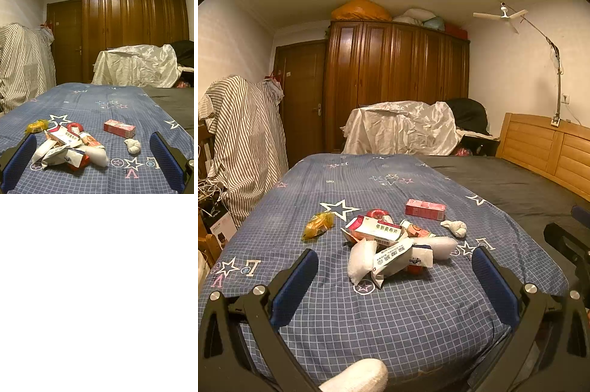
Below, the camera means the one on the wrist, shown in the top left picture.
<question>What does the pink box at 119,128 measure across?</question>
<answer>5.8 cm.</answer>
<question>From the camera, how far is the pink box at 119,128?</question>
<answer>53.3 cm.</answer>
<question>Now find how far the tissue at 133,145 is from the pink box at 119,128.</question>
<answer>10.9 cm.</answer>
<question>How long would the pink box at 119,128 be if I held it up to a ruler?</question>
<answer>13.6 cm.</answer>
